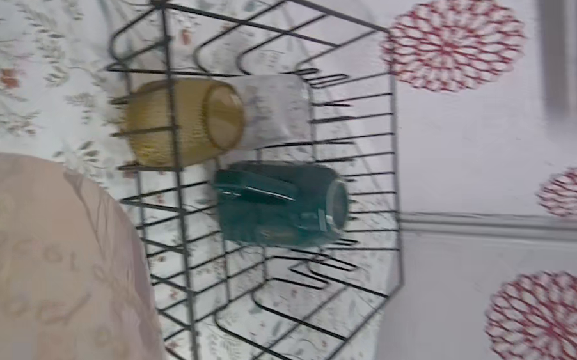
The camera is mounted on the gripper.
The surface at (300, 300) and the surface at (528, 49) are 424 mm apart.
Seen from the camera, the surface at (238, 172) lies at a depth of 413 mm.
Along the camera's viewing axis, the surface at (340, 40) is 678 mm out.
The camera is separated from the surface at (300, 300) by 597 mm.
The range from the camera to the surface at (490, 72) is 695 mm.
